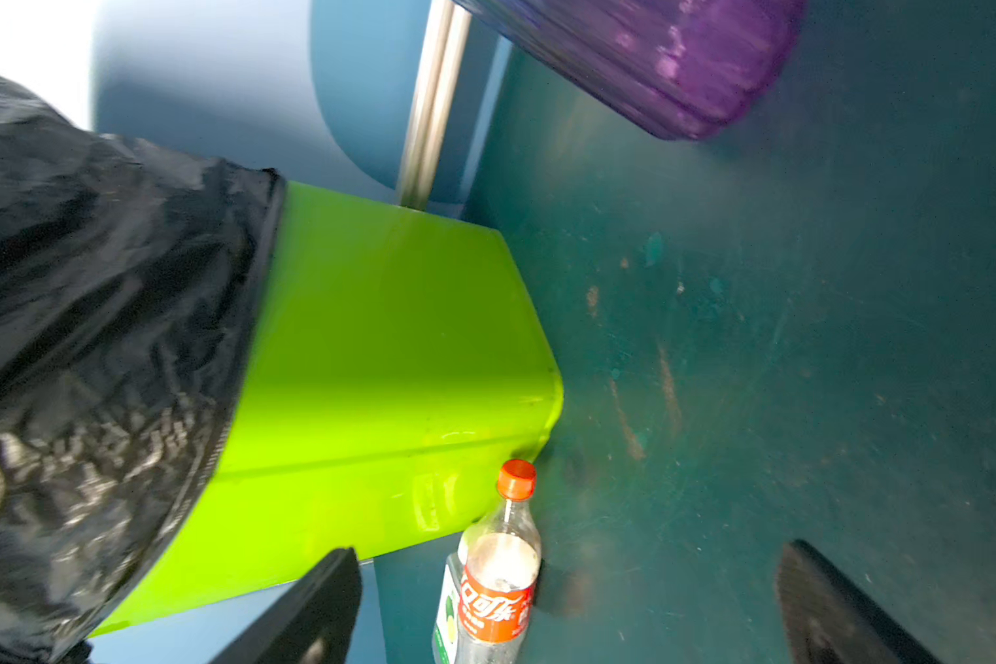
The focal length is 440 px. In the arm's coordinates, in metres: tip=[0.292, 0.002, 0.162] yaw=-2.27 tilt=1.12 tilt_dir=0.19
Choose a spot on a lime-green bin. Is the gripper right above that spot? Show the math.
Lime-green bin: pixel (401, 388)
Spot straight below the gripper: (873, 478)
Gap right in the picture ≈ -0.219 m
Gap up in the picture ≈ 0.033 m
Picture right, in the arm's axes = (cos(yaw), sin(yaw)) = (cos(-2.27), sin(-2.27)) = (-0.644, -0.765)
Picture up, in the arm's axes = (-sin(yaw), cos(yaw)) = (0.765, -0.644)
Move = gap right * picture right + gap up * picture up = -0.219 * (-0.644, -0.765) + 0.033 * (0.765, -0.644) = (0.166, 0.146) m
New position = tip + move = (0.292, 0.002) + (0.166, 0.146) = (0.458, 0.148) m
Distance to move = sqrt(0.166^2 + 0.146^2) = 0.221 m
Lined up (within 0.02 m)? 0.221 >= 0.02, so no
